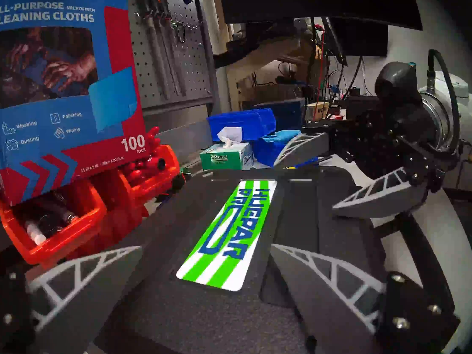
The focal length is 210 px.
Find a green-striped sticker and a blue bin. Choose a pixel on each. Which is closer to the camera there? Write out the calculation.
Green-striped sticker: pixel (218, 261), depth ≈ 12.8 cm
Blue bin: pixel (258, 123), depth ≈ 55.3 cm
Depths: 12.8 < 55.3
Answer: green-striped sticker
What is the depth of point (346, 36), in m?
1.45
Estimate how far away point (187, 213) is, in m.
0.19
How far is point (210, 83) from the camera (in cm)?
68.1
